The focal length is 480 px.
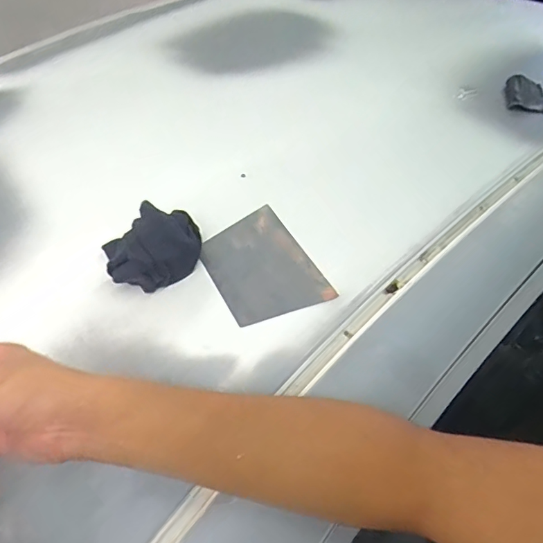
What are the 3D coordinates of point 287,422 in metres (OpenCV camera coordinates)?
(0.011, 0.104, 0.329)

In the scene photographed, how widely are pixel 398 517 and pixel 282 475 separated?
0.081 m

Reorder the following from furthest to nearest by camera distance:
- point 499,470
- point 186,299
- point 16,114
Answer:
1. point 16,114
2. point 186,299
3. point 499,470

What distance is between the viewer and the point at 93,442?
1.043ft

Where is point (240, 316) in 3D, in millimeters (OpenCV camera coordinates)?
(-29, 43, 456)

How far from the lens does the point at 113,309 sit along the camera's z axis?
1.566 ft

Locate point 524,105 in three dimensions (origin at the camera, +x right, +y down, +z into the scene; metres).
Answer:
(0.341, -0.224, 0.643)

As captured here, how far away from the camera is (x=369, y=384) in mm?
420

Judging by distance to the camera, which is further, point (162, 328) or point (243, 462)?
point (162, 328)

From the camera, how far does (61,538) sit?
0.366m

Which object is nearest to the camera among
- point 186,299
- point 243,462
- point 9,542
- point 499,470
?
point 499,470

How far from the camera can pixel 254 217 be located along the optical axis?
1.729 ft

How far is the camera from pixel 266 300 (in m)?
0.464

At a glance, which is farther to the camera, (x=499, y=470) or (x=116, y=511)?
(x=116, y=511)

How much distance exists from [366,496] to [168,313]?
0.802 feet

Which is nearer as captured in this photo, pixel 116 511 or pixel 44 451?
pixel 44 451

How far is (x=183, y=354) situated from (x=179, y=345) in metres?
0.011

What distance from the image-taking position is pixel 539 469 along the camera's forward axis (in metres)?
0.281

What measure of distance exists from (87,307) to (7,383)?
0.183 metres

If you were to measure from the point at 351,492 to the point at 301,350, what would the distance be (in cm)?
13.4

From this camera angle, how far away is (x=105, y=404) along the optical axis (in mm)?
315

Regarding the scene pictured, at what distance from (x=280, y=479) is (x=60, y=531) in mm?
185

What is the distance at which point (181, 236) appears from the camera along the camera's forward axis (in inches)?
18.70
